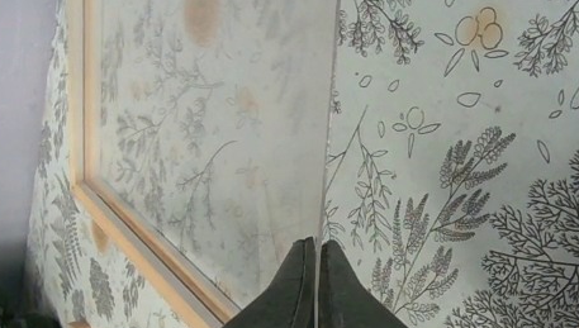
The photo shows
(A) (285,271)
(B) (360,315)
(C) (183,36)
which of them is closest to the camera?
(B) (360,315)

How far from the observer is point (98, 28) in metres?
0.446

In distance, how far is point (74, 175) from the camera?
1.573ft

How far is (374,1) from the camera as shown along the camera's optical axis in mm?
212

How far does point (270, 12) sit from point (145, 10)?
0.467 feet

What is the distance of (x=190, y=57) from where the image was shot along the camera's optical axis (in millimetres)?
330

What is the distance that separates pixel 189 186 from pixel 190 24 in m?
0.099

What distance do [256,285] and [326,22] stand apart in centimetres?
14.6

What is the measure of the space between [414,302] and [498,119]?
3.12 inches

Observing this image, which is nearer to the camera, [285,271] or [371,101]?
[285,271]

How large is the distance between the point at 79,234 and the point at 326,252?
0.466 metres

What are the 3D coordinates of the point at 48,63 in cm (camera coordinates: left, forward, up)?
(24.1, 56.7, 10.0)

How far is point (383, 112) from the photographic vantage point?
21.4cm

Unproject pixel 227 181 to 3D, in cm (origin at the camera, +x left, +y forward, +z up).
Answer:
(3.4, 31.2, -1.0)

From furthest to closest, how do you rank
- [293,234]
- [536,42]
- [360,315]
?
[293,234]
[536,42]
[360,315]

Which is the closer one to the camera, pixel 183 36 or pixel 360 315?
pixel 360 315

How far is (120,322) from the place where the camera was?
1.568 feet

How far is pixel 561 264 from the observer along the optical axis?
16.1 cm

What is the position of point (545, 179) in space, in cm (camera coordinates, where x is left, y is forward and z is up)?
(-7.8, 16.3, -0.5)

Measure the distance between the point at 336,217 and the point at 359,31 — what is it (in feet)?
0.261

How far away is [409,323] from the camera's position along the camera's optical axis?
213mm

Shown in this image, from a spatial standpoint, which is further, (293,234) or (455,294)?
(293,234)

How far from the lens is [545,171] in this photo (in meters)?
0.163
